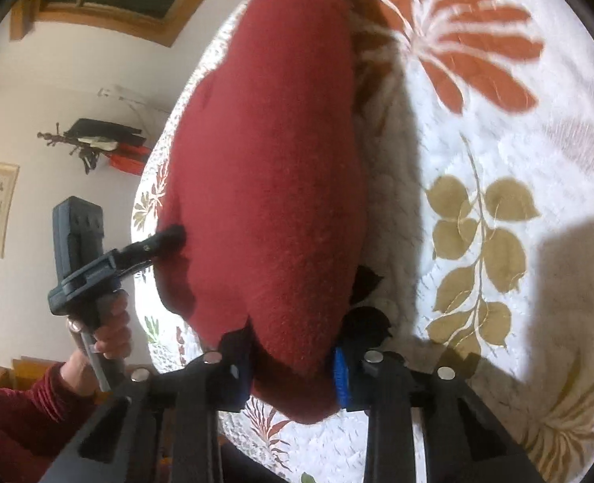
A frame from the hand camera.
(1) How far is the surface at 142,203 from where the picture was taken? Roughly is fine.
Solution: 655 mm
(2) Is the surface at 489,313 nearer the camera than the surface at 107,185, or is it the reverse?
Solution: The surface at 489,313
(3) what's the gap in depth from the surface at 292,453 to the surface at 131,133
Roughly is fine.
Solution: 1397 mm
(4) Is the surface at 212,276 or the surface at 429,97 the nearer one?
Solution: The surface at 429,97
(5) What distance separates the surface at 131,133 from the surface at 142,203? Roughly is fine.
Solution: 1473 mm
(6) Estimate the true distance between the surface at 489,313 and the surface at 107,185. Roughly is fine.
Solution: 2460 mm
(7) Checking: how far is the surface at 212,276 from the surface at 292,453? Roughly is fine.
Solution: 162 mm
